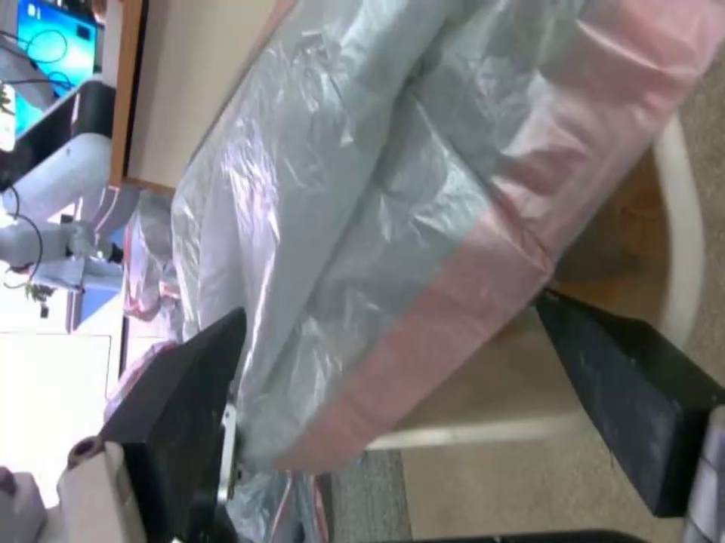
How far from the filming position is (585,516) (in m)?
0.394

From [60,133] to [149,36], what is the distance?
4.169 feet

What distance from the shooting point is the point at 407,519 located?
24.41 inches

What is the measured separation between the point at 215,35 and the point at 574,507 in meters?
0.528

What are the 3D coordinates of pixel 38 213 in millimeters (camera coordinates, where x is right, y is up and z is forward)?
(-1099, 151, 1226)

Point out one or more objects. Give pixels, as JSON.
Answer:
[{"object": "can", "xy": [679, 226]}]

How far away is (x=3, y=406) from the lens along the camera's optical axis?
116.25 inches

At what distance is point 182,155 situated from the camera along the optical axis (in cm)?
45.4

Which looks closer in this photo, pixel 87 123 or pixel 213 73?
pixel 213 73

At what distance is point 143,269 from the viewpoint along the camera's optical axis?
110.0 cm

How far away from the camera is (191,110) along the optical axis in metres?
0.406

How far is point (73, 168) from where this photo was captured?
1200 mm

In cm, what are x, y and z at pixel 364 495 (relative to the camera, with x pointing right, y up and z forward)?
(0.0, -32.9, 71.7)

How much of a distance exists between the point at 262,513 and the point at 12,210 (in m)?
1.134

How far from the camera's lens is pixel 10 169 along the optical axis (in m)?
1.224

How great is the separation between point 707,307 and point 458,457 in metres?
0.319

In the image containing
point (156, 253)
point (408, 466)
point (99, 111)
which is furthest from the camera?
point (99, 111)

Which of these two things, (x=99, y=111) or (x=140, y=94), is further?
(x=99, y=111)
